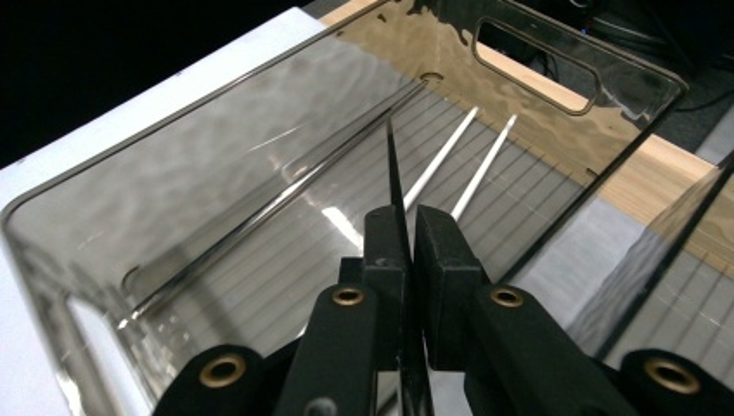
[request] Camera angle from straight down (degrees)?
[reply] 31
